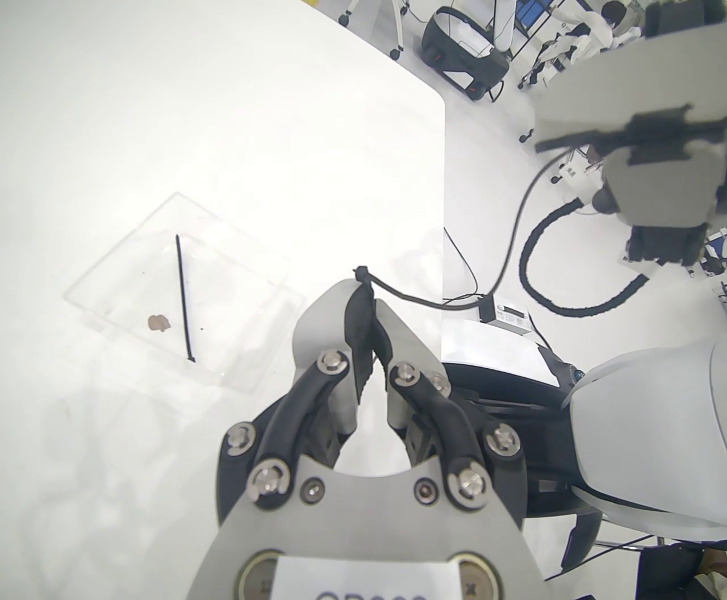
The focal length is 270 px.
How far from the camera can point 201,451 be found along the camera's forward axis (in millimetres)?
169

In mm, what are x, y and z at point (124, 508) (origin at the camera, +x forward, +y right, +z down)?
(142, -141, 119)

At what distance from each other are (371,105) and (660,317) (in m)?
3.100

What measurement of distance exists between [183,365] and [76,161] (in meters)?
0.181

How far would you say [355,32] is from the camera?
5.735 feet

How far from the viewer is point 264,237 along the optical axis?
0.794 feet

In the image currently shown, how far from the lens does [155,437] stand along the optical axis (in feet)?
0.526

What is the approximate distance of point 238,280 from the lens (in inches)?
8.57

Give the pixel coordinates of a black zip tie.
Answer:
(397, 292)

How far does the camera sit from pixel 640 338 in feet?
6.261

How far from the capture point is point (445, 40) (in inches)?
71.47

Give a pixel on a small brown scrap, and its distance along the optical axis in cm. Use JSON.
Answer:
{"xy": [159, 323], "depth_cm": 18.2}

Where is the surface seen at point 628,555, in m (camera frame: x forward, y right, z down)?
(1.185, 1.325, 1.319)

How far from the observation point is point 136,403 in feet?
0.529

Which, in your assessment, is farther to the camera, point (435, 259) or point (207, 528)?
point (435, 259)

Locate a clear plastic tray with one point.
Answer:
(114, 267)

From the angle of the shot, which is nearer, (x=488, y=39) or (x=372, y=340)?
(x=372, y=340)

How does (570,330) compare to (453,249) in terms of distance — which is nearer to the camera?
(453,249)

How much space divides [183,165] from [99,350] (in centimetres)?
16.5

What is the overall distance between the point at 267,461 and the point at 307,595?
2.6cm
